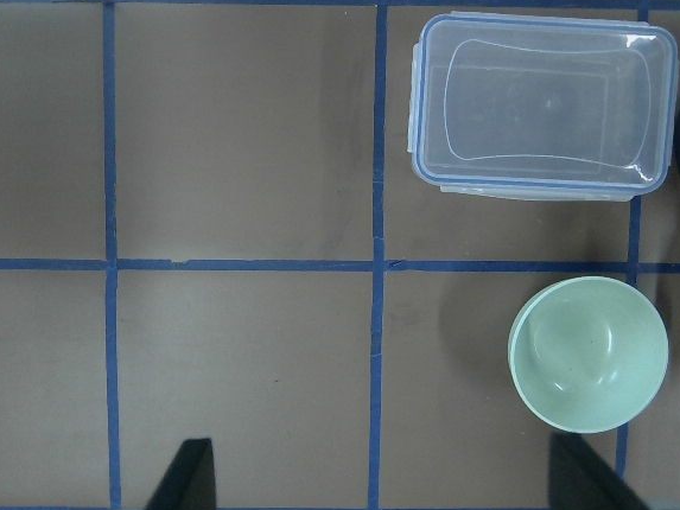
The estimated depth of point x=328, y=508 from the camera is 53 cm.
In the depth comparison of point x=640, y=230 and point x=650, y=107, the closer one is point x=650, y=107.
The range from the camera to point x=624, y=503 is 11 cm.
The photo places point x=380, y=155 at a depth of 50 cm.
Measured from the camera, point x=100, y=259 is 50 cm away.
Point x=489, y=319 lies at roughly 52 cm from the camera.
